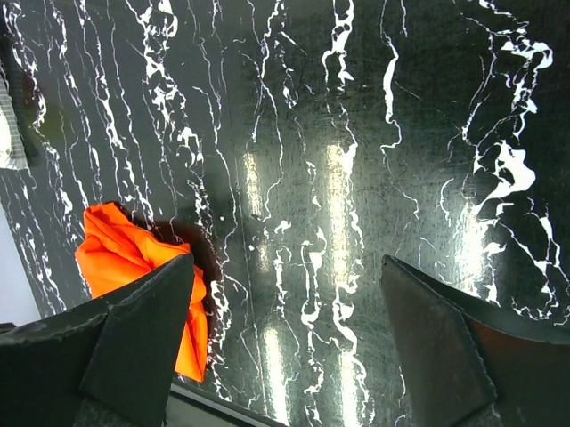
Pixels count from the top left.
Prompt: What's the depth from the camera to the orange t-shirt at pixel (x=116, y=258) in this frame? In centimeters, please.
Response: around 46.6 centimeters

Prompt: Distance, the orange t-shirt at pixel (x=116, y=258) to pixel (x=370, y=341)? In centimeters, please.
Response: around 34.2 centimeters

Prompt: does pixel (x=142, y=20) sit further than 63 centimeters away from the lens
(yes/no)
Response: no

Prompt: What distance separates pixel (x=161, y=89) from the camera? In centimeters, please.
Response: around 38.9 centimeters

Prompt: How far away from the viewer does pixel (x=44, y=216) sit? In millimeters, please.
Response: around 610 millimeters

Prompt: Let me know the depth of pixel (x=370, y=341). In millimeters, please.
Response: around 357 millimeters

